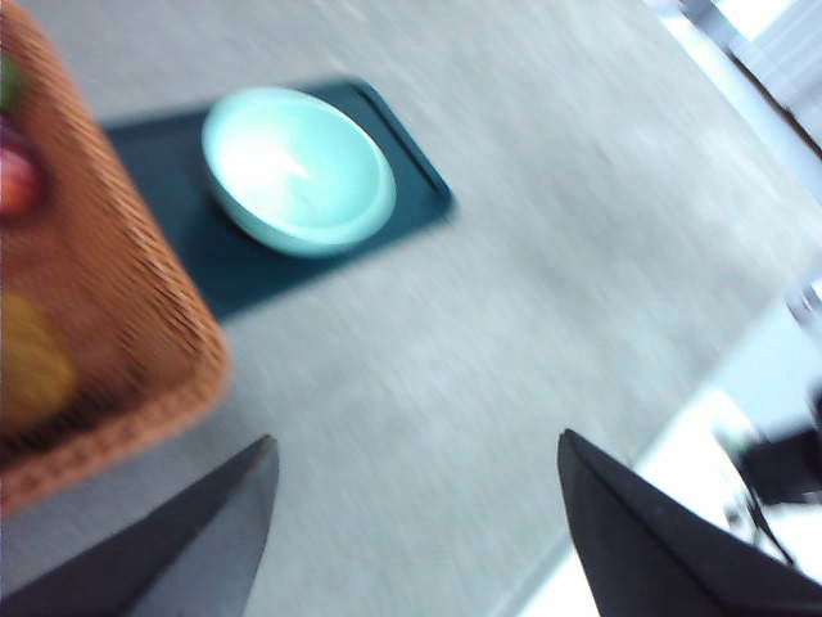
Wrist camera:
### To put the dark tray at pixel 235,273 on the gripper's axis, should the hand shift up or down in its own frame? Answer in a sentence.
In the gripper's frame, pointing straight at the dark tray at pixel 235,273 requires the gripper to move down.

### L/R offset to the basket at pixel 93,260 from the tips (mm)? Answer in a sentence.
Taken left-right from the claw, the basket at pixel 93,260 is located 184 mm left.

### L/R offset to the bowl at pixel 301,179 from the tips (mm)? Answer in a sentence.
Taken left-right from the claw, the bowl at pixel 301,179 is located 93 mm left.

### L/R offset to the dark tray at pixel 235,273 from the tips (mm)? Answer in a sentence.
Taken left-right from the claw, the dark tray at pixel 235,273 is located 125 mm left.

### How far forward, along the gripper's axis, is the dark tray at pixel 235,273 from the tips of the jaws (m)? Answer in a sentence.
Depth-wise, along the approach, the dark tray at pixel 235,273 lies in front of the fingers by 0.270 m.

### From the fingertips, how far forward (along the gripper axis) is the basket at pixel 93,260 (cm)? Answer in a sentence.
Moving straight along its axis, the tool tip reaches the level of the basket at pixel 93,260 after 21.2 cm.

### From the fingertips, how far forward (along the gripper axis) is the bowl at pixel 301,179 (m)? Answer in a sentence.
Projected onto the approach axis, the distance from the fingertips to the bowl at pixel 301,179 comes to 0.353 m.

